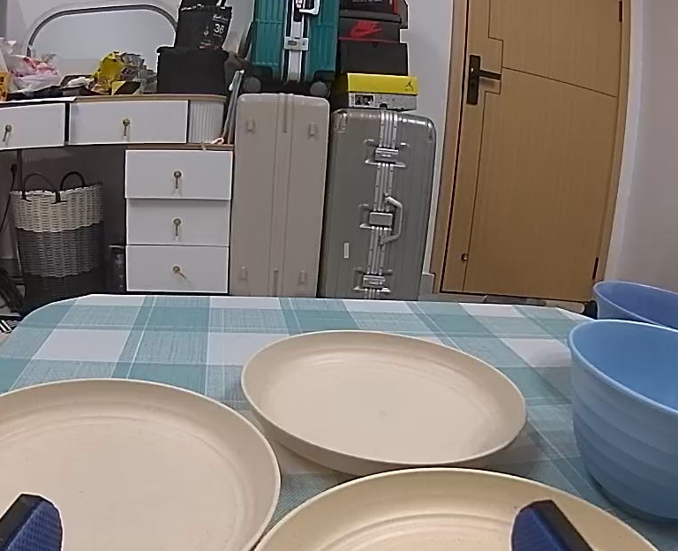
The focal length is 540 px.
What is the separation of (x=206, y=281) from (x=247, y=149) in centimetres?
59.0

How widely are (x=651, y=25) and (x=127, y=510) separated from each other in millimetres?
3959

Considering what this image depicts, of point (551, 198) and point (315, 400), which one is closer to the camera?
point (315, 400)

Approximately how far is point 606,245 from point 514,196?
0.83 meters

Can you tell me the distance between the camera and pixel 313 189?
2.27 metres

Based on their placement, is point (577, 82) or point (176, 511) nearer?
point (176, 511)

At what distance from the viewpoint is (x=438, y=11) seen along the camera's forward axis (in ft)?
8.78

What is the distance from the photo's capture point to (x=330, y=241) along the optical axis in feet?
7.63

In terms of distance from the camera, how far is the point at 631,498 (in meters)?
0.29

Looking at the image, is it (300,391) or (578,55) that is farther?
(578,55)

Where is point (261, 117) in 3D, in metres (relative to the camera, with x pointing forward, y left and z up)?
(2.148, 0.307, 0.659)

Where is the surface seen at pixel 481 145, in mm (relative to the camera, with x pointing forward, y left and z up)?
(2962, -822, 760)

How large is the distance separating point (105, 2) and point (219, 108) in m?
0.91

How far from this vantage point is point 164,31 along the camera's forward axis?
2.31 m

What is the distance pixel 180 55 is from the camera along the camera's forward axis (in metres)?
2.12

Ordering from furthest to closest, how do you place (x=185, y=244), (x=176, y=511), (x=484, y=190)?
(x=484, y=190), (x=185, y=244), (x=176, y=511)

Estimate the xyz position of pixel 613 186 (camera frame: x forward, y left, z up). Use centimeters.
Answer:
(321.9, -182.9, 63.7)

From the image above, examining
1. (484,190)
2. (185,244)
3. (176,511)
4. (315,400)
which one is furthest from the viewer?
(484,190)

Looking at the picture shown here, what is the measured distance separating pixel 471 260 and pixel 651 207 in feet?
4.33

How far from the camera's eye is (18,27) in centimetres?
211.7

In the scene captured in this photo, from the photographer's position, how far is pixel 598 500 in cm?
33.6

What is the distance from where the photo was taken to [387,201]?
2.31m

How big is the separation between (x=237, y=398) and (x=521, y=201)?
2.96 m
